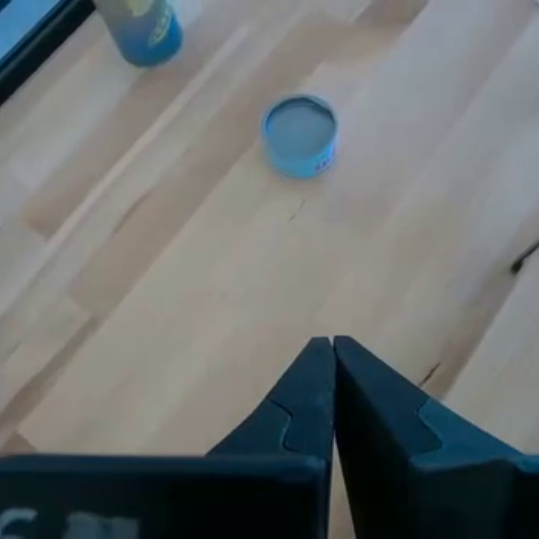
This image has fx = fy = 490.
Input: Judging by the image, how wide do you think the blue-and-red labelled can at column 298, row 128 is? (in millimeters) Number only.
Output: 64
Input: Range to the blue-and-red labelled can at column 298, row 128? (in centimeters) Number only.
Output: 42
